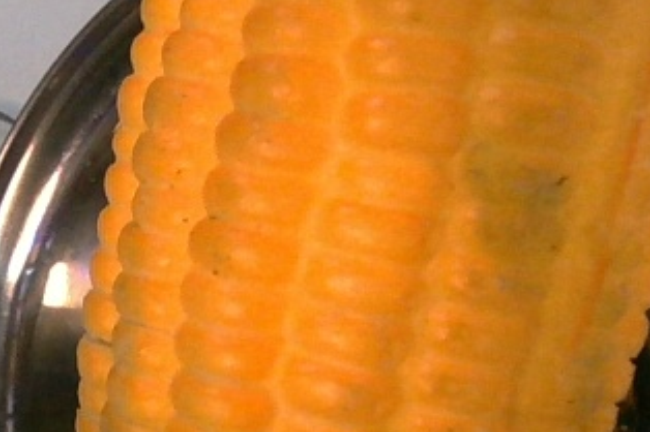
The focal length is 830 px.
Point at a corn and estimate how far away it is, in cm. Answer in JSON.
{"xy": [448, 36], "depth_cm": 5.8}
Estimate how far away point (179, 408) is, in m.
0.07
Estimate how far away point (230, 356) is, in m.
0.06
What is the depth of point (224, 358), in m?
0.06
